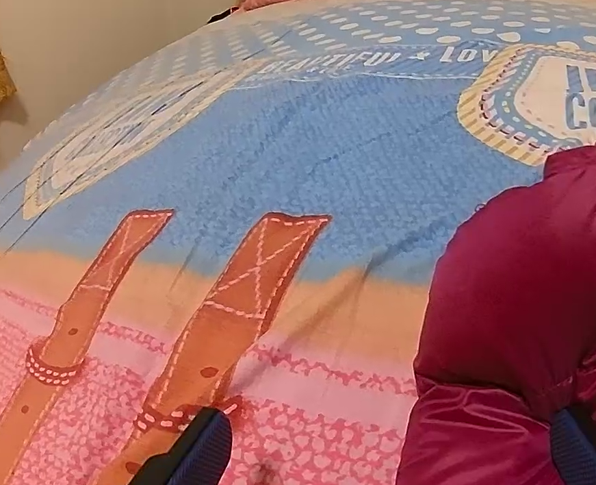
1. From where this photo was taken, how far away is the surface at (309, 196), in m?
It's roughly 0.250 m from the lens.
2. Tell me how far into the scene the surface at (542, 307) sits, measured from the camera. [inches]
3.7 in or so.
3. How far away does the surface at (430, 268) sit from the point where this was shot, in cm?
That's 18.0 cm.
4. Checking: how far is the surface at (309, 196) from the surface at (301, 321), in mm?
Just about 94 mm.
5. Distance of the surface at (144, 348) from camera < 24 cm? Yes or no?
yes
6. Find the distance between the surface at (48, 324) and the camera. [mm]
The surface at (48, 324) sits about 236 mm away.
